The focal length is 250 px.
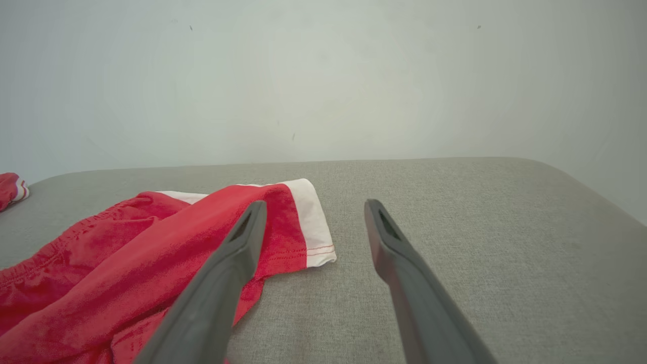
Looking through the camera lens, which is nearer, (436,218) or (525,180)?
(436,218)

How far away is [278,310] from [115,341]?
11.2cm

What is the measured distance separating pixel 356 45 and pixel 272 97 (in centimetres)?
20.2

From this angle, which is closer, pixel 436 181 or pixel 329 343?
pixel 329 343

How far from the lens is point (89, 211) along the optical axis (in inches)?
13.49

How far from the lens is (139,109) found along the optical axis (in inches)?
23.57

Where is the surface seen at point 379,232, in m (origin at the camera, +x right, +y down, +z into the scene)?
(0.021, 0.012, 0.093)

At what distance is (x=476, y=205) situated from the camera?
0.294 m

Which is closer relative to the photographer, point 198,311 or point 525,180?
point 198,311

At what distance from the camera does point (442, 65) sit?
1.579 feet

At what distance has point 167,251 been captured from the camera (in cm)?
18.3

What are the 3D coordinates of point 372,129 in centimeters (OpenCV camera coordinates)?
(10.8, -16.0, 55.8)

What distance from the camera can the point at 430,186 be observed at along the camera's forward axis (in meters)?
0.336

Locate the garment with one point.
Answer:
(10, 189)

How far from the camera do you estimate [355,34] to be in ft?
1.555

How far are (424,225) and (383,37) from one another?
0.395 metres

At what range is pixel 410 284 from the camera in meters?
0.072

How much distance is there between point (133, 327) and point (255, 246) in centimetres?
14.9
